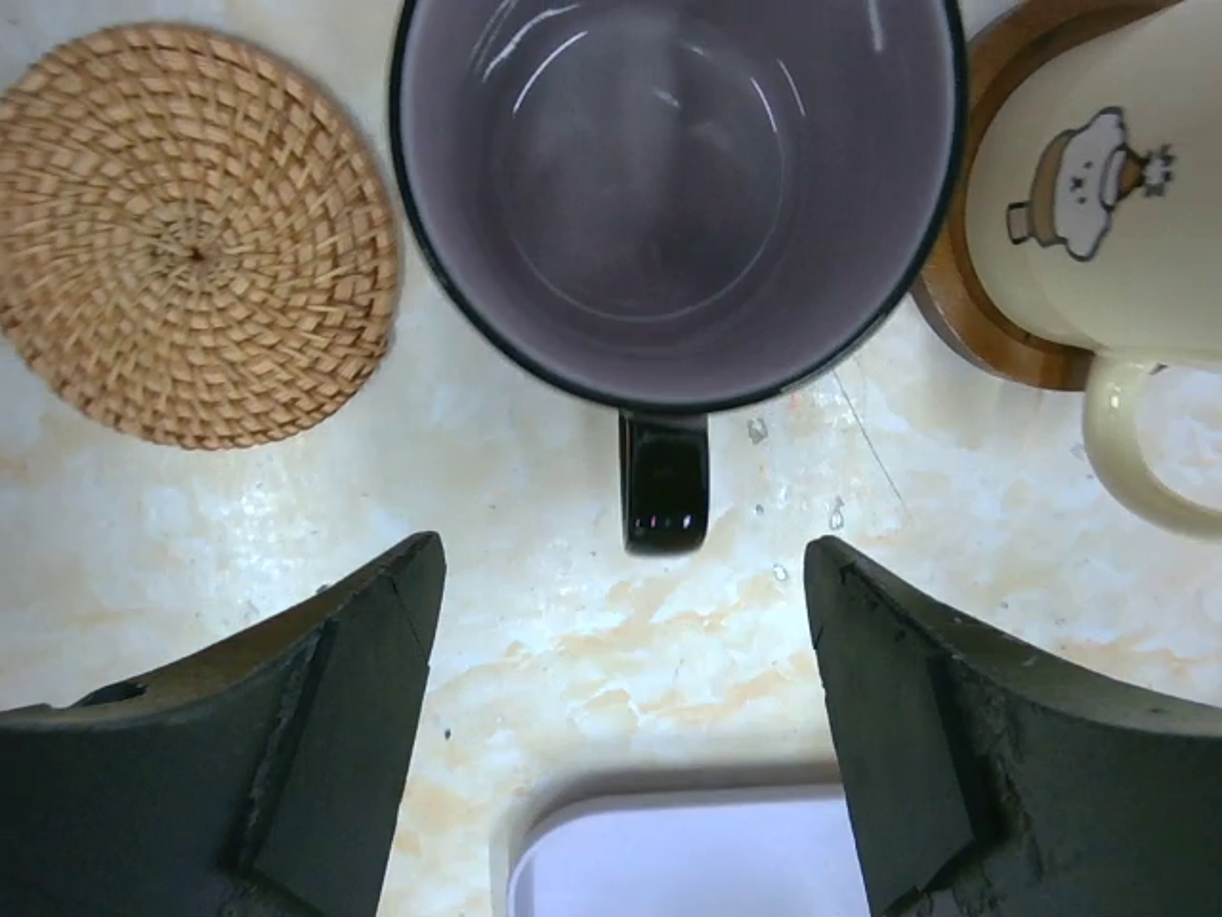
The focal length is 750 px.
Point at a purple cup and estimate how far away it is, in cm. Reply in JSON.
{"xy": [676, 201], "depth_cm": 19.3}
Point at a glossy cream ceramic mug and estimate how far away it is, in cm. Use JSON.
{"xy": [1096, 172], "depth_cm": 15.0}
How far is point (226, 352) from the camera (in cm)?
20.0
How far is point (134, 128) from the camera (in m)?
0.18
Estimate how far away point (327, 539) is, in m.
0.22
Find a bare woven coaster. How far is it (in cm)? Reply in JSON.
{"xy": [201, 243], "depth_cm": 19.2}
